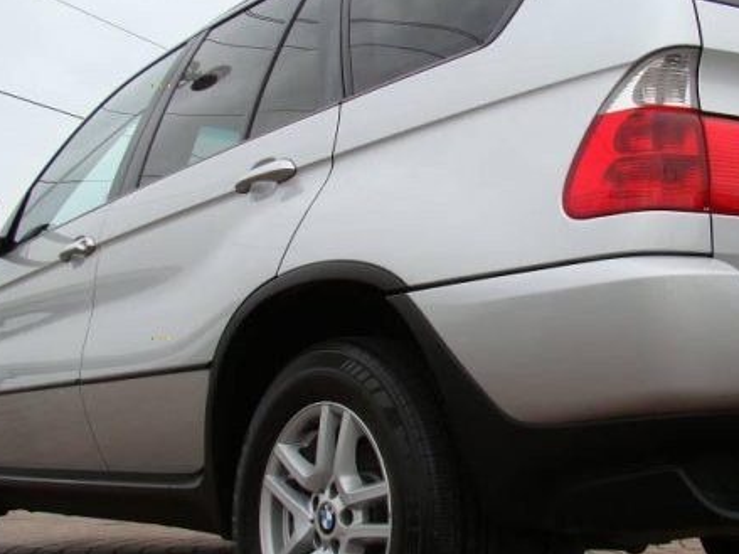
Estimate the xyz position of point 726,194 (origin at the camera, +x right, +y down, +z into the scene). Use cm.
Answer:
(68, -16, 214)

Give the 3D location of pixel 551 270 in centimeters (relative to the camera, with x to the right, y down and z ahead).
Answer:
(35, -1, 218)

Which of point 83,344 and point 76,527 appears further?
point 76,527

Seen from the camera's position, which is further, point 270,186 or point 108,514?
point 108,514

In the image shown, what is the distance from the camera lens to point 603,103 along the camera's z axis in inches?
87.4

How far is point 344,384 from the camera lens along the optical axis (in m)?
2.63

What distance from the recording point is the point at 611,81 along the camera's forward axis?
2.23m

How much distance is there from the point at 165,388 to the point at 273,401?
24.2 inches

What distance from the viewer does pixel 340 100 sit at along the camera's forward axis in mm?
2966

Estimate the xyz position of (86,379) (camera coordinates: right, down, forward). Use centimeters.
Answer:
(-91, 33, 381)

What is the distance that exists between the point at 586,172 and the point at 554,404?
46 cm

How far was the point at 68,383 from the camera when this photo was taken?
3.95 m

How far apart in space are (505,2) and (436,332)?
788mm

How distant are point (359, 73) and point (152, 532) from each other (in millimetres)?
5015

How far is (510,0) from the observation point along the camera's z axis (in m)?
2.57

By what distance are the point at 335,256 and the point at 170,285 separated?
0.89 metres

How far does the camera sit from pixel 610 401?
2.11 meters

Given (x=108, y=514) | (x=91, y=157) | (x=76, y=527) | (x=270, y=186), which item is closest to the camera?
(x=270, y=186)

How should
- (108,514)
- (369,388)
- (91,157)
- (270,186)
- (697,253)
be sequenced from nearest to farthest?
(697,253) → (369,388) → (270,186) → (108,514) → (91,157)

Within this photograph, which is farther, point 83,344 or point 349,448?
point 83,344

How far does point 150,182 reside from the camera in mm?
3805

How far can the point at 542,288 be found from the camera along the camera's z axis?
7.18 feet

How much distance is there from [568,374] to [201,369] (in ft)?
4.33
